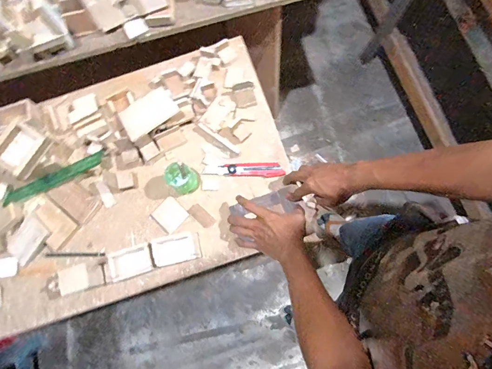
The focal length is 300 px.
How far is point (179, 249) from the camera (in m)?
0.62
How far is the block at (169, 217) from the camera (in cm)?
68.6
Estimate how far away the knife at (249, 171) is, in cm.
69.4
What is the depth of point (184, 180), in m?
0.63
